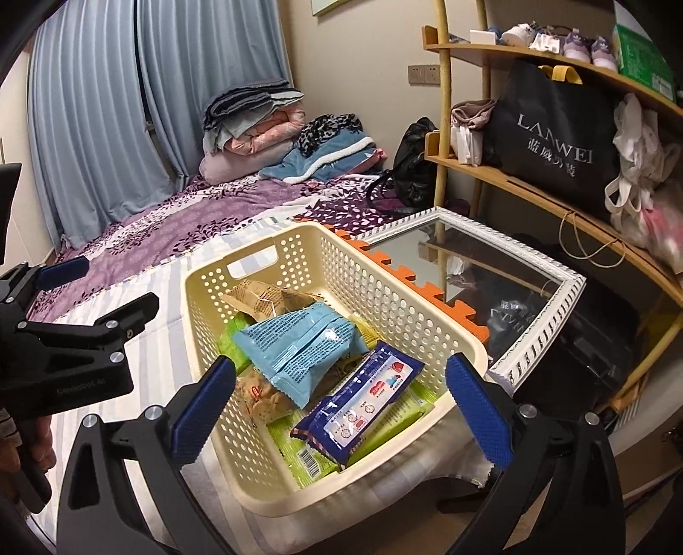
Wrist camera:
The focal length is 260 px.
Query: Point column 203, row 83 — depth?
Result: 1.157 m
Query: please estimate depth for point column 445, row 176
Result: 0.621 m
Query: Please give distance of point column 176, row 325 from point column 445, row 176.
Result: 0.698 m
